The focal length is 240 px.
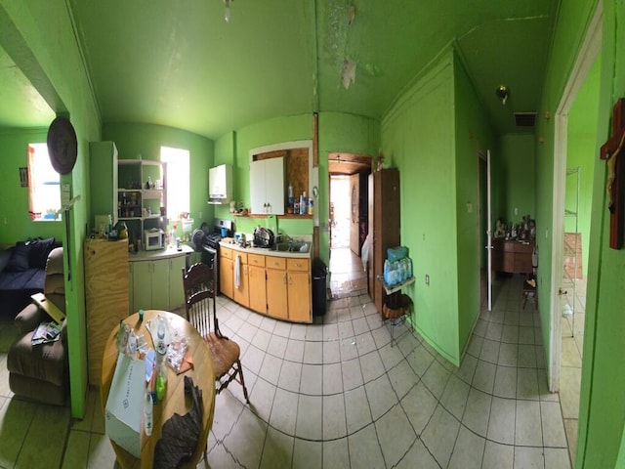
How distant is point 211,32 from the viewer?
139 cm

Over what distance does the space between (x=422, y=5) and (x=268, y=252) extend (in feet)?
6.91

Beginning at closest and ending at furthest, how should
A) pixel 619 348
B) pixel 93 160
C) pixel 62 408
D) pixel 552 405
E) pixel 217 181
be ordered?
1. pixel 619 348
2. pixel 552 405
3. pixel 62 408
4. pixel 93 160
5. pixel 217 181

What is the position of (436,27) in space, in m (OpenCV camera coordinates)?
(0.66, -1.10, 1.27)

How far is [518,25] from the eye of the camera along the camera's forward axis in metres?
1.31

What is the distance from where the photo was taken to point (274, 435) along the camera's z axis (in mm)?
1031

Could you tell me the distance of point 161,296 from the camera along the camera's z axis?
2703 mm

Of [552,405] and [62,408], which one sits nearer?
[552,405]

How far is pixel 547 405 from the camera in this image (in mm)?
1183

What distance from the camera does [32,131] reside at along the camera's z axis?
3.12 m

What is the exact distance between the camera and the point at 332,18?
1.21 m

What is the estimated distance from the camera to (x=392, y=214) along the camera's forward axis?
7.06ft

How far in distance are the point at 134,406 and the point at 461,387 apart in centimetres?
128

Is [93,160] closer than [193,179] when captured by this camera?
Yes

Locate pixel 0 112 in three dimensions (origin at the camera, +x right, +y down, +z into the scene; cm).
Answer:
(-334, -130, 255)

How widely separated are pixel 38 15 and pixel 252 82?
122cm

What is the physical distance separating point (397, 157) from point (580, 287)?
2925 millimetres

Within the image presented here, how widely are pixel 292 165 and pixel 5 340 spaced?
3193 millimetres

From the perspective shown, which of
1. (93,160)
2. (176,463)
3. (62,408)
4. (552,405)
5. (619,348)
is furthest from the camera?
(93,160)

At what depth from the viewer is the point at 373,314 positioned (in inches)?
68.4

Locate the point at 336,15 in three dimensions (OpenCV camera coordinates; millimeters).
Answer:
(120, -1096, 1192)

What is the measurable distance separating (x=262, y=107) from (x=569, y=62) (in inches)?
88.9
